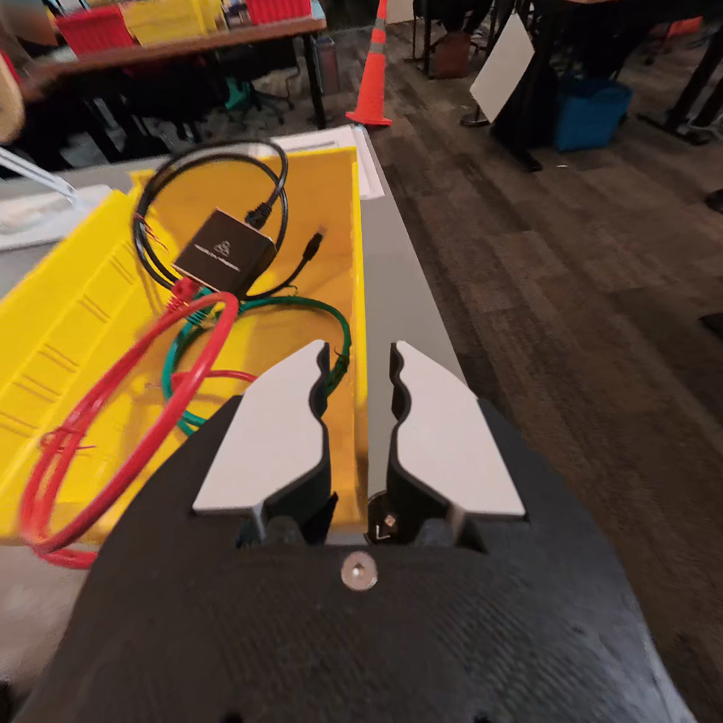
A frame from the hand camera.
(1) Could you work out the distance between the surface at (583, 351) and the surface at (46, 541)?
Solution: 52.8 in
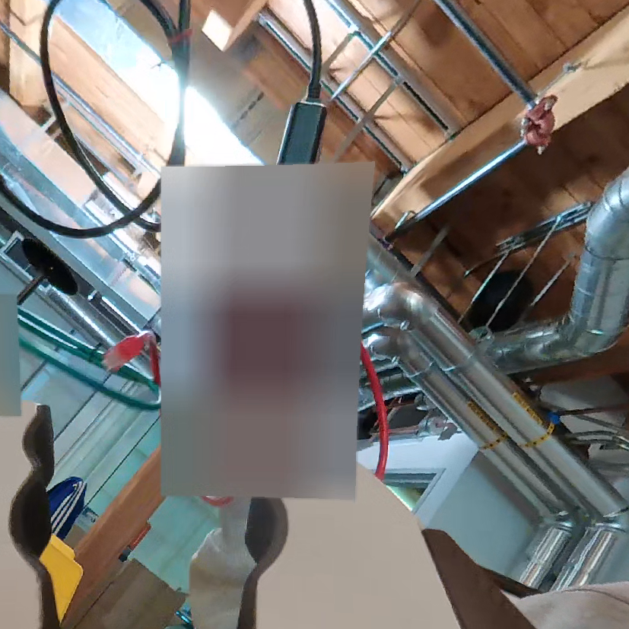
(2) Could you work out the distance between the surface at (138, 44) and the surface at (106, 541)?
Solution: 89.3 in
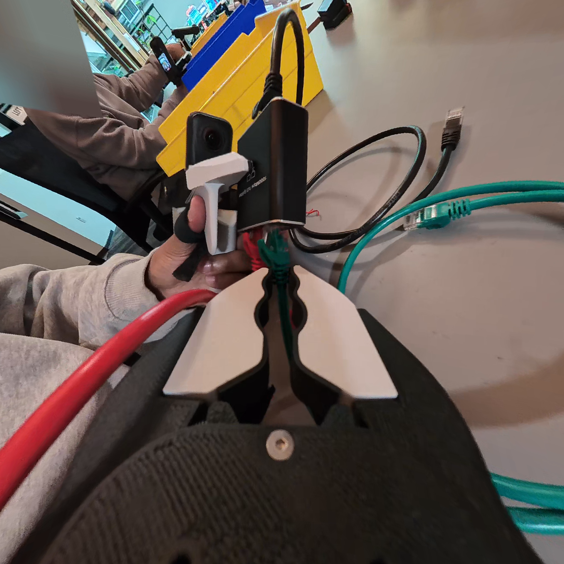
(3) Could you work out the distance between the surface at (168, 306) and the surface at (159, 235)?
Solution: 46.6 in
